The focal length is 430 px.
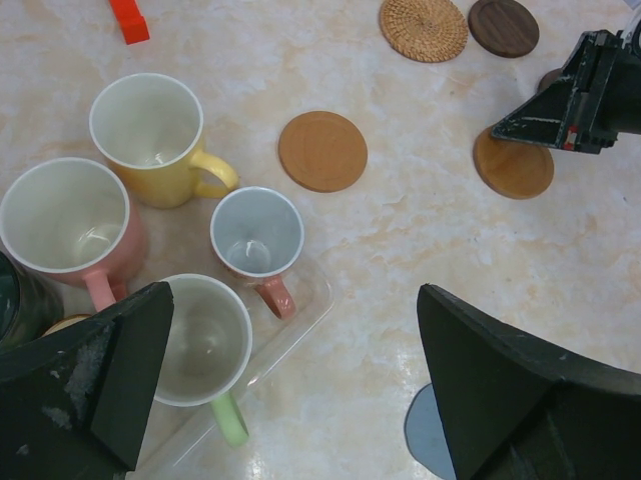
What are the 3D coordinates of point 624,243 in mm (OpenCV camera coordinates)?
(322, 4, 477)

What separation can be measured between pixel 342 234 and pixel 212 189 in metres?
0.129

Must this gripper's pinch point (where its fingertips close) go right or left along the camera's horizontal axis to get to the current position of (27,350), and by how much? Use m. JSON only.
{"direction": "left", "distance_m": 0.050}

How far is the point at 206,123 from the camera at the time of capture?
427mm

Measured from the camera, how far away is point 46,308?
0.307 meters

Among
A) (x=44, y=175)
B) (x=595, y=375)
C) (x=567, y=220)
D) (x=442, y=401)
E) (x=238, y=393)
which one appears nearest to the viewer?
(x=595, y=375)

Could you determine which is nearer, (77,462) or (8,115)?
(77,462)

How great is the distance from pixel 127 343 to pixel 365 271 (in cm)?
31.8

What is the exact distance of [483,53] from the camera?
52.4 centimetres

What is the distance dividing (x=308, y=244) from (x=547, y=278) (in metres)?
0.243

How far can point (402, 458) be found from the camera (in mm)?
367

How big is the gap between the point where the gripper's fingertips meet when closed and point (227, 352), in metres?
0.221

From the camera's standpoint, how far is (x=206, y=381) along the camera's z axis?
1.008 feet

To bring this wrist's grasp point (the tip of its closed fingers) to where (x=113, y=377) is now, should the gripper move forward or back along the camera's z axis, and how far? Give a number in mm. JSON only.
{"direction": "back", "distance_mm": 50}

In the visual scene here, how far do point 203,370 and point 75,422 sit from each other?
288 mm

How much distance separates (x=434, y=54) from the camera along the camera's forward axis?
503mm

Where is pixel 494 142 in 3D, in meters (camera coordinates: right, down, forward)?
(0.188, -0.106, 0.481)

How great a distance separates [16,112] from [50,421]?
0.429 meters

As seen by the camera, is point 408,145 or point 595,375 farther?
point 408,145

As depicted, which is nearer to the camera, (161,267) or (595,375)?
(595,375)

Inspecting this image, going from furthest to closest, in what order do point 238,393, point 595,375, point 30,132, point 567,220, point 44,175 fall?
point 567,220
point 30,132
point 238,393
point 44,175
point 595,375

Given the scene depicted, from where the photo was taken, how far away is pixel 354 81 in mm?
476

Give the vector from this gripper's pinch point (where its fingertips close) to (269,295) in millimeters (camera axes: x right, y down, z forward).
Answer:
(-28, 22, 170)

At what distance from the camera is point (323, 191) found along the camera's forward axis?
42.5 cm

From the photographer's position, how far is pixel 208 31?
1.510ft

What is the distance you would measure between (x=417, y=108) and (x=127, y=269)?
1.121ft

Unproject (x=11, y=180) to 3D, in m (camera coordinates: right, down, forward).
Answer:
(-0.281, -0.054, 0.371)
